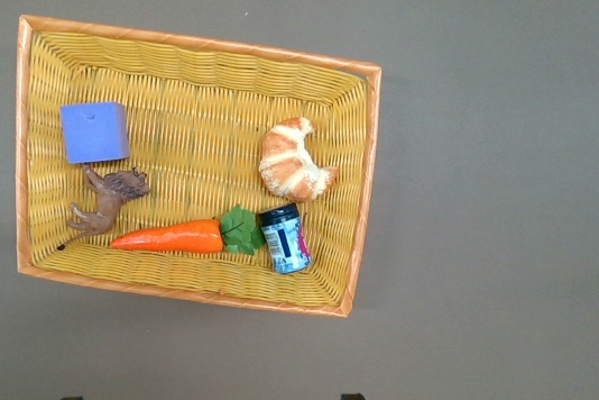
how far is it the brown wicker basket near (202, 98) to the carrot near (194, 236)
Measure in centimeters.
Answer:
Best guess: 17 centimetres.
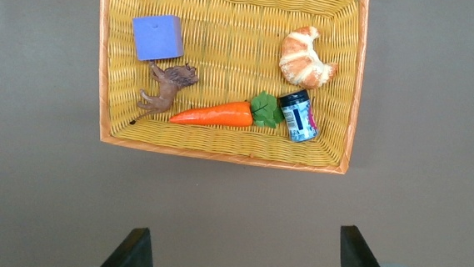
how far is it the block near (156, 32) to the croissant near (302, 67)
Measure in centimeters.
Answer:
Best guess: 23 centimetres.
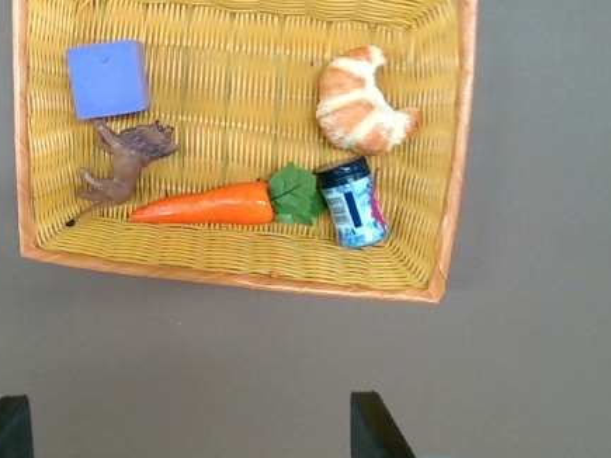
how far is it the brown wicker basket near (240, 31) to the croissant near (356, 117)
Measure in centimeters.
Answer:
Best guess: 14 centimetres.
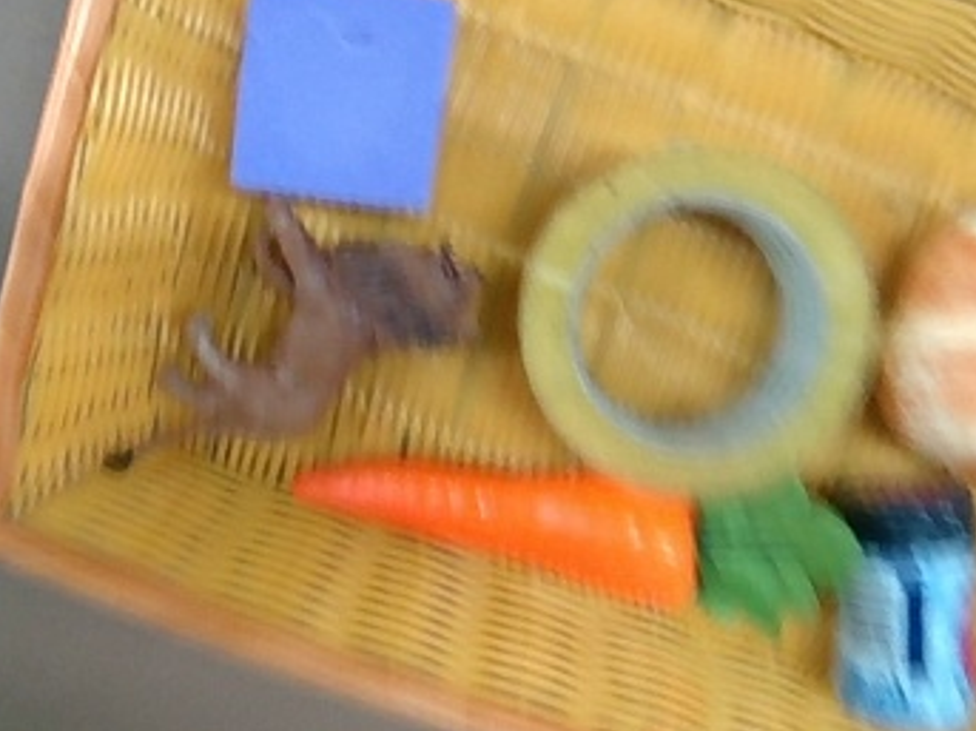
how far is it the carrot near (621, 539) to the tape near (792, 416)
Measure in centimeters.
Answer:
Best guess: 7 centimetres.
